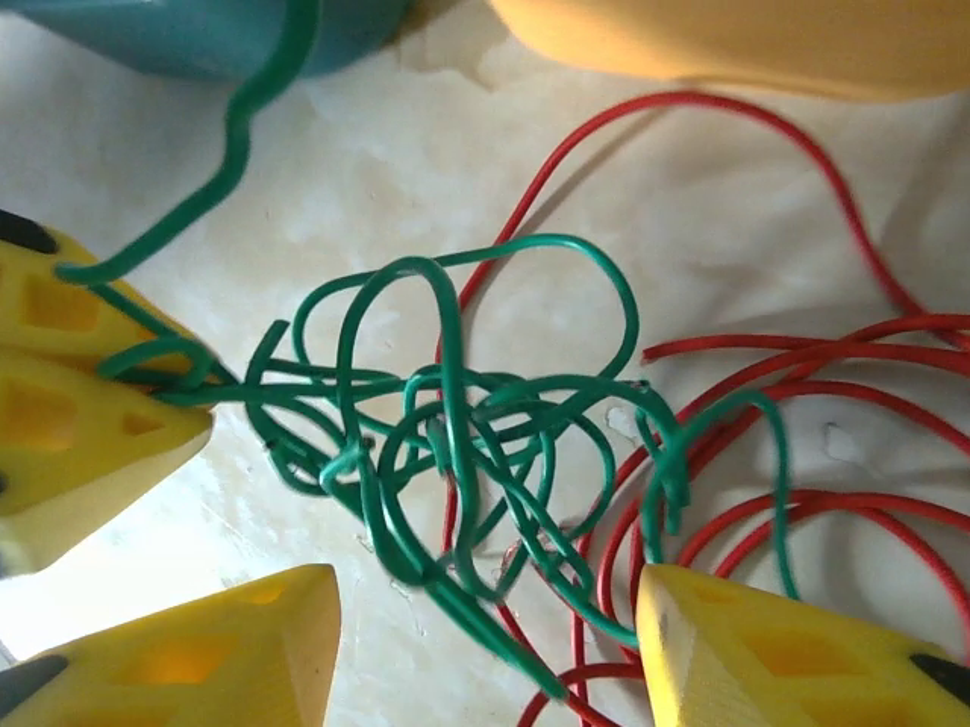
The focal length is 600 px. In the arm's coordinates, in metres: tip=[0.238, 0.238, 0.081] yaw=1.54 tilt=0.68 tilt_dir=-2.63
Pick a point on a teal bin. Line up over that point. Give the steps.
Teal bin: pixel (190, 38)
Going straight down, the gripper lands at: (585, 534)
Error right in the picture ≈ -0.097 m
Error up in the picture ≈ 0.135 m
Picture right, in the arm's axes = (cos(yaw), sin(yaw)) = (cos(1.54), sin(1.54)) = (0.031, 1.000)
Picture up, in the arm's axes = (-sin(yaw), cos(yaw)) = (-1.000, 0.031)
Move = error right · picture right + error up · picture up = -0.097 · (0.031, 1.000) + 0.135 · (-1.000, 0.031) = (-0.138, -0.093) m
New position = tip + move = (0.238, 0.238) + (-0.138, -0.093) = (0.100, 0.145) m
Distance to move = √((-0.138)² + (-0.093)²) = 0.166 m
Already lined up (within 0.02 m)? 0.166 ≥ 0.02, so no
